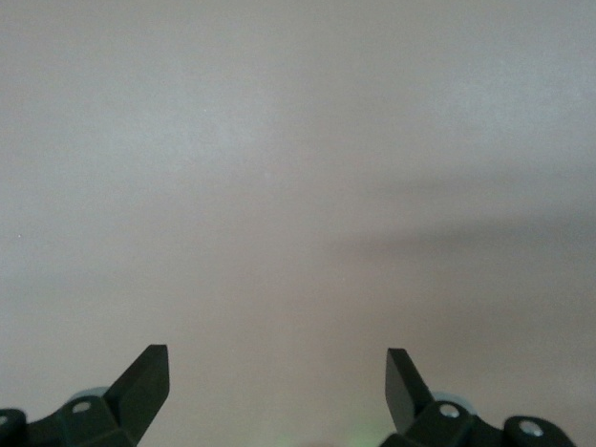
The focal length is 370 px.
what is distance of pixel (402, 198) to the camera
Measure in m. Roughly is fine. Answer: 0.58 m
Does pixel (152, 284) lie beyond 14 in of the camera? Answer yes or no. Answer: yes
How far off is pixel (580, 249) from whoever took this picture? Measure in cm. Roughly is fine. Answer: 58 cm
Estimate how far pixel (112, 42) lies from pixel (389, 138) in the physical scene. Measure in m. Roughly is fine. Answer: 0.44 m
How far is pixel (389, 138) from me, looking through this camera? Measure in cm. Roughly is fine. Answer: 57 cm
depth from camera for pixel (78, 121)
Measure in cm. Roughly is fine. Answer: 58 cm
